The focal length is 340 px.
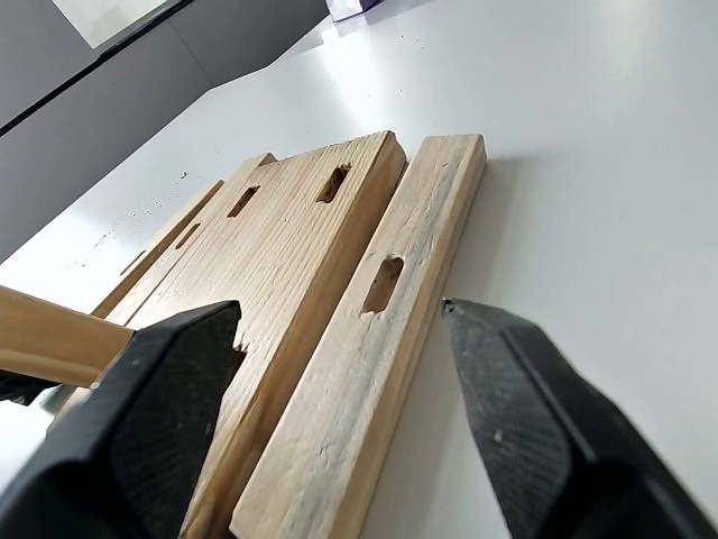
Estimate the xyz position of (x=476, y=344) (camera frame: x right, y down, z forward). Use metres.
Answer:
(0.030, 0.013, 0.081)

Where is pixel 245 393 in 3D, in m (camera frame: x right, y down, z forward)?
(-0.041, 0.041, 0.132)

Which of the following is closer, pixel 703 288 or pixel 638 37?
pixel 703 288

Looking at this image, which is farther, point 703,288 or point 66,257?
point 66,257

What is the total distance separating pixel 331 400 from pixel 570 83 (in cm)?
22.1

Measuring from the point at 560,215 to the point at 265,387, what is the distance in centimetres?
14.0

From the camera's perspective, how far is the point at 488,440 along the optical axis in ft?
0.254

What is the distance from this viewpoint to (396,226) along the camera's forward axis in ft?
0.530

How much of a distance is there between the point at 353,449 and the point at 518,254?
3.94 inches

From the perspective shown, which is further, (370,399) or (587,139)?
(587,139)

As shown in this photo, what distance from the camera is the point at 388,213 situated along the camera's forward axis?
6.68 inches

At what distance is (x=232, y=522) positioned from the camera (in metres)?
0.106

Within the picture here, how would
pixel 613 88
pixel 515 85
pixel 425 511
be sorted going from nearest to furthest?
pixel 425 511, pixel 613 88, pixel 515 85

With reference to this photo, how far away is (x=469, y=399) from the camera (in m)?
0.087

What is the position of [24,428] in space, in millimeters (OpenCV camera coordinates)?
(-229, 99, 236)

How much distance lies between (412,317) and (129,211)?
0.497 metres

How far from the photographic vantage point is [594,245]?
0.127 metres

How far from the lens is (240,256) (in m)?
0.201

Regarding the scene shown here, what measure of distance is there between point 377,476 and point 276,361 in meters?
0.057

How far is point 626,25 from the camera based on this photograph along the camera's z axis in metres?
0.208

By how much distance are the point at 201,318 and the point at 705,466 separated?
12.5cm

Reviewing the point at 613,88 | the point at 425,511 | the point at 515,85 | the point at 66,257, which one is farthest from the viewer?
the point at 66,257

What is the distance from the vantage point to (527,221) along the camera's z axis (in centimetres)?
14.8
